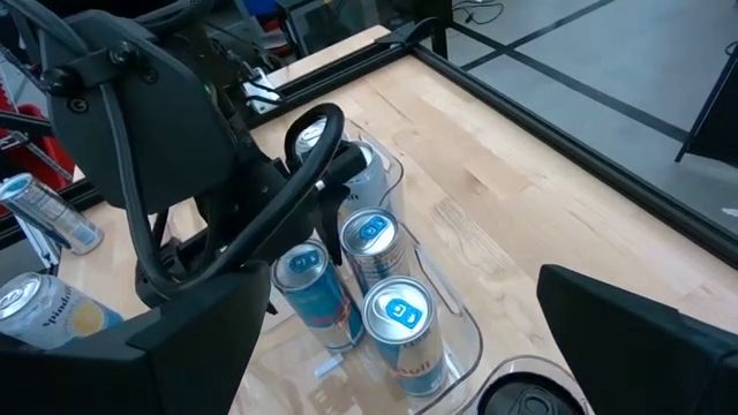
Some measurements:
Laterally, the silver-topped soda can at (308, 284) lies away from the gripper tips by 6 centimetres to the left.
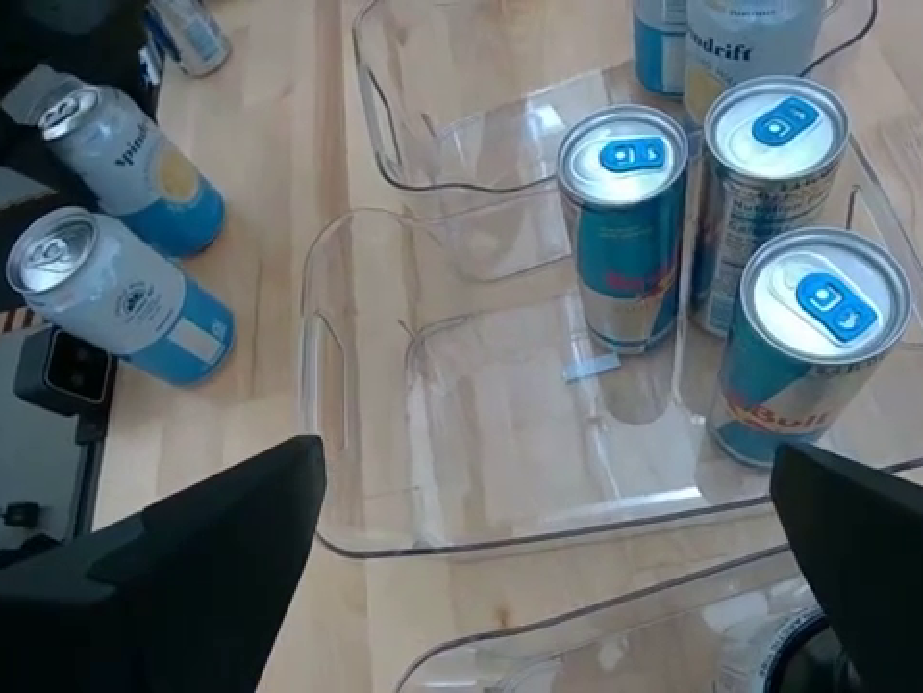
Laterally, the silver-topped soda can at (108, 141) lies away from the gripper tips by 24 centimetres to the left.
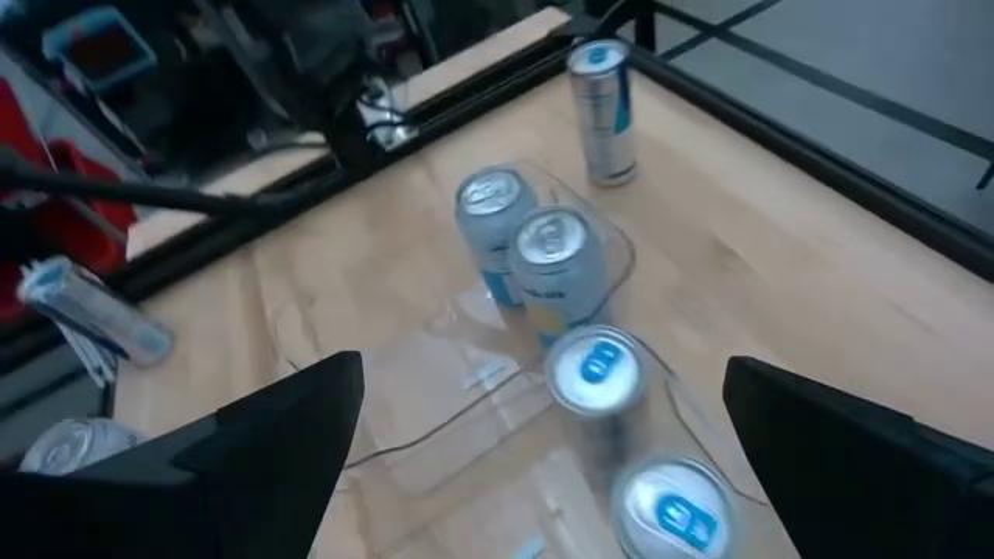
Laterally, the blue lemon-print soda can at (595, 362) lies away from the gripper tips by 4 centimetres to the right.
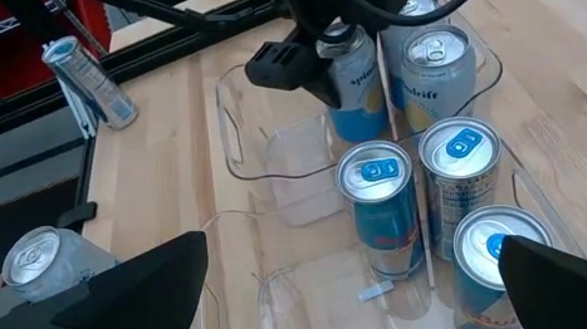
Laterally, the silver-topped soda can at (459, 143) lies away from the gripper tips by 8 centimetres to the right.
